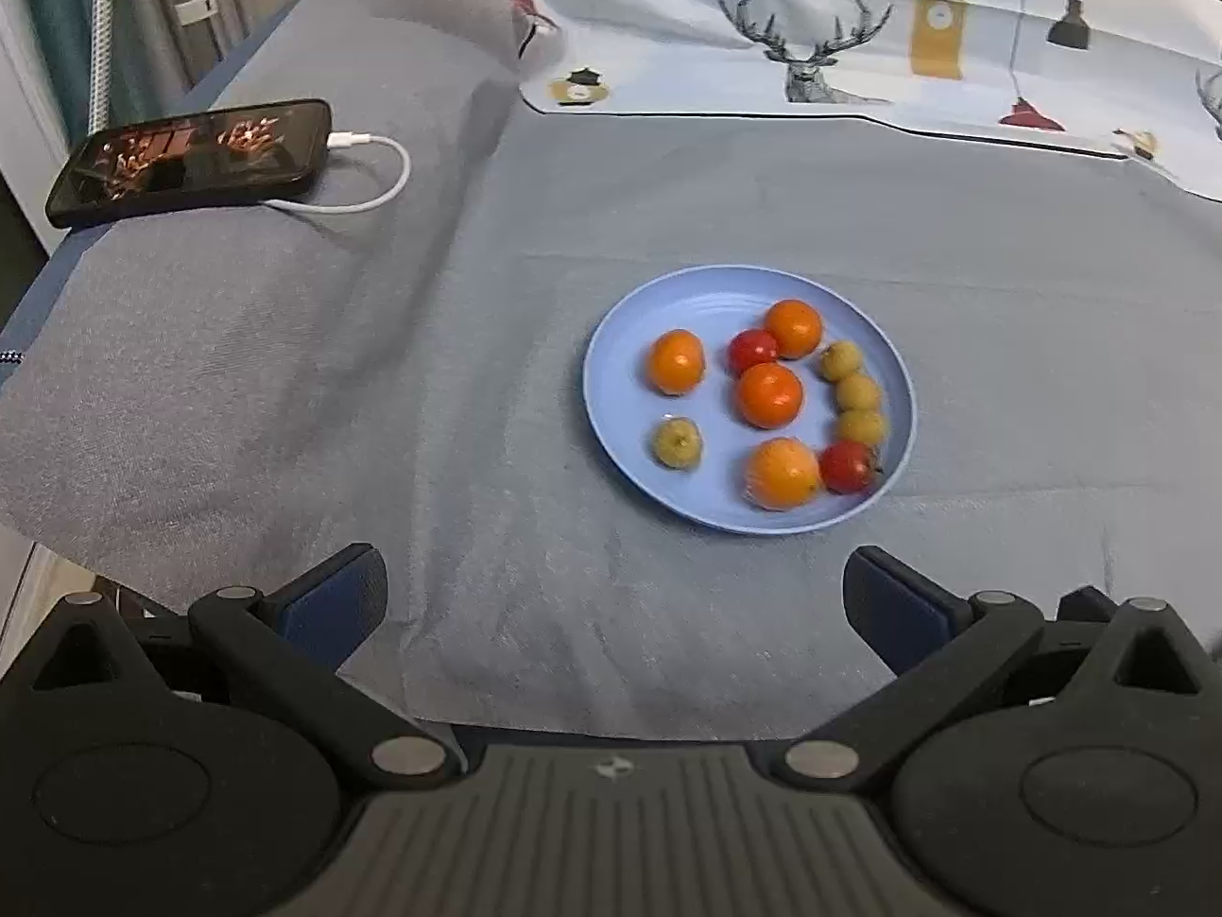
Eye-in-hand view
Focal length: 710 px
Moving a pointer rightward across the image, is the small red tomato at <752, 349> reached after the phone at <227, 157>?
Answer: yes
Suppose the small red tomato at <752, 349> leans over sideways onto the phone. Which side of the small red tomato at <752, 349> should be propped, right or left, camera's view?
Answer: left
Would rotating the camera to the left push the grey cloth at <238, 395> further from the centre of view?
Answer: no
